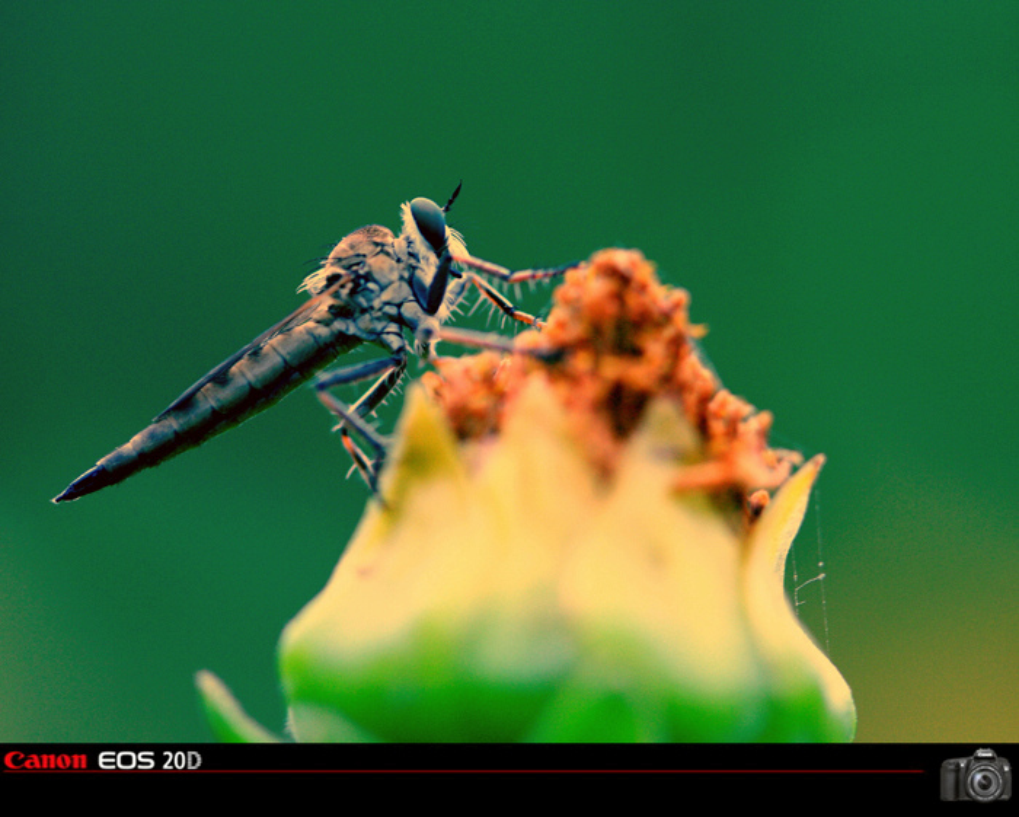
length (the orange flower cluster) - 0.013 metres
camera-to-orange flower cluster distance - 0.047 metres
